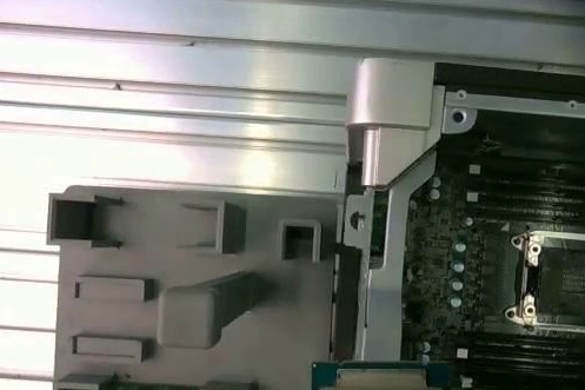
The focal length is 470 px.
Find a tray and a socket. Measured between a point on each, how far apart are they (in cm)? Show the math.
Tray: pixel (154, 245), depth ≈ 36.7 cm
Socket: pixel (565, 283), depth ≈ 35.5 cm
Gap in the image plane ≈ 32.0 cm
Depth gap = 36.7 − 35.5 = 1.2 cm
Straight-line distance = √(gap in the image plane² + depth gap²) = √(32.0² + 1.2²) = 32.0 cm
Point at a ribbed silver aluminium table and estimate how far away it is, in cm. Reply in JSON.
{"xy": [154, 126], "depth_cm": 37.5}
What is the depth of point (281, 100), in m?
0.375
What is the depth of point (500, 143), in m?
0.318
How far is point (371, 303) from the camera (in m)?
0.215
